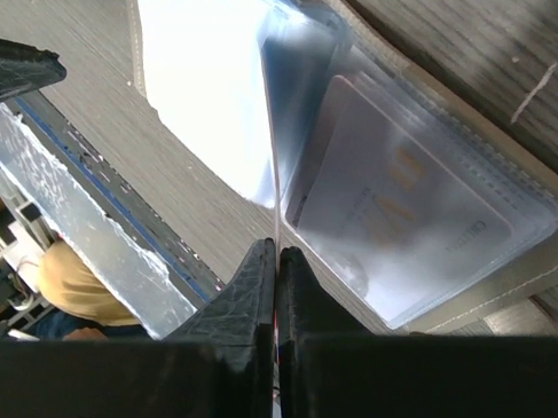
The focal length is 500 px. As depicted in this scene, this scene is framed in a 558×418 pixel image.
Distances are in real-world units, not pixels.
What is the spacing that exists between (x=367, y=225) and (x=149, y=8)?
9.4cm

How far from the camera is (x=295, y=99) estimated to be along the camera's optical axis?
13.3 cm

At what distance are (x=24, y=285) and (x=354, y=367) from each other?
1181mm

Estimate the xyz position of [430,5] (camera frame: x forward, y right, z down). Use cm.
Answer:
(9.8, 3.1, -4.1)

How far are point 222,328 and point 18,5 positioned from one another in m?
0.274

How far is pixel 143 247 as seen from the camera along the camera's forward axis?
0.428 m

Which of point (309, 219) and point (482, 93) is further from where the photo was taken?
point (309, 219)

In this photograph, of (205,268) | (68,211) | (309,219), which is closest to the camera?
(309,219)

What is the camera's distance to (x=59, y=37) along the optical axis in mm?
265

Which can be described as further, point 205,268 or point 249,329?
point 205,268

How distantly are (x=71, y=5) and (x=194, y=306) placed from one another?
11.04 inches

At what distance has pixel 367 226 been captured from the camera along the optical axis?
0.486ft

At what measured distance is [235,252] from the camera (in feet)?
0.923

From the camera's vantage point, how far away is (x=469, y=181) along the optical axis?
109mm

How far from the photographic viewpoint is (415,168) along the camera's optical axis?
118 millimetres

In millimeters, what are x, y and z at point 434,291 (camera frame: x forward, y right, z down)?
(145, 46, 24)

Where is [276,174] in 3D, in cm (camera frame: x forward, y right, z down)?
(16.5, -0.1, -1.2)

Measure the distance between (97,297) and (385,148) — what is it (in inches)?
36.09

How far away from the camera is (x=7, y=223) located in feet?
12.025

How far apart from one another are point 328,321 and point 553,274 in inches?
2.44

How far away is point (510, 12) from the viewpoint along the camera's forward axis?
0.088 meters

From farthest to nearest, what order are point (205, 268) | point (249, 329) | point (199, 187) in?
point (205, 268) → point (199, 187) → point (249, 329)

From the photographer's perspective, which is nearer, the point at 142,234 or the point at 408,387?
the point at 408,387
